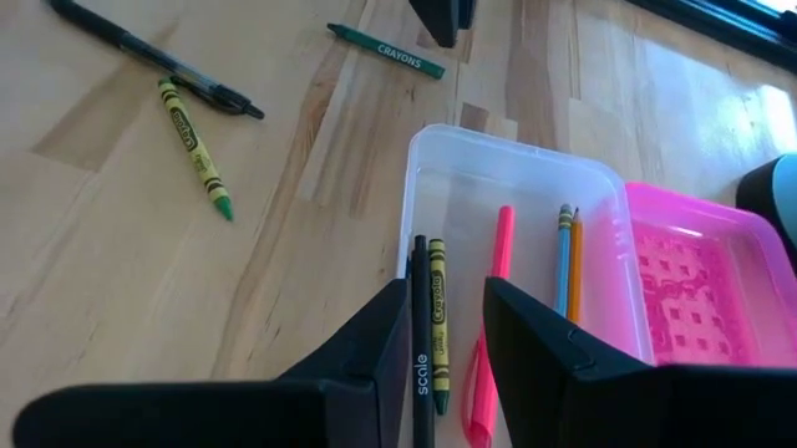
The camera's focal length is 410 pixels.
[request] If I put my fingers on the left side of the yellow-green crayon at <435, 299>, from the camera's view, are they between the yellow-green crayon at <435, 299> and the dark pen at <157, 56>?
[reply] Yes
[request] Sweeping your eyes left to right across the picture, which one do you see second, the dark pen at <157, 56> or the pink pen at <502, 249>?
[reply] The pink pen
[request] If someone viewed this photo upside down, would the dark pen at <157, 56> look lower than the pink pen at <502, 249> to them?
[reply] Yes
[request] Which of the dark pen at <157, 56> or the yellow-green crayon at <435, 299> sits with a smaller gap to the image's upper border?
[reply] The dark pen
